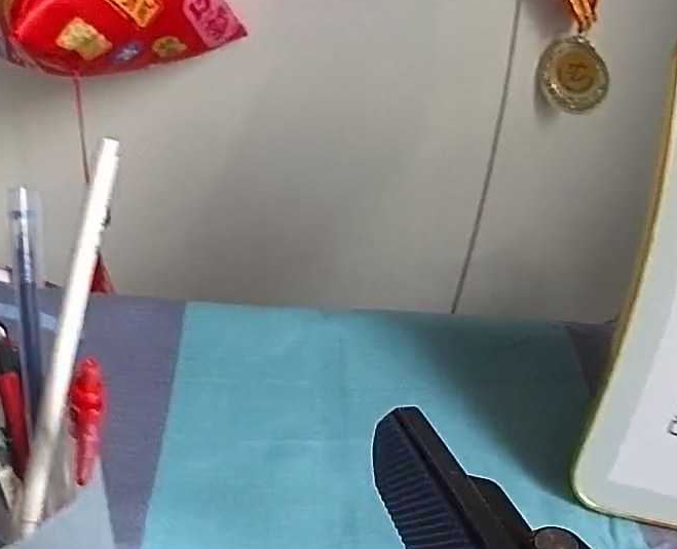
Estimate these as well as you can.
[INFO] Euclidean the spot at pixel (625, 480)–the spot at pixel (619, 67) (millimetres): 381
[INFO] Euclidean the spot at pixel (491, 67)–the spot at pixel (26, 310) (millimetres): 452
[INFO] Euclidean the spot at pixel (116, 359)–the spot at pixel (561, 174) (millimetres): 445
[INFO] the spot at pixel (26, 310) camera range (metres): 0.19
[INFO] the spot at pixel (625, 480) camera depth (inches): 12
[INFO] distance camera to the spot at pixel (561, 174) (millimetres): 586
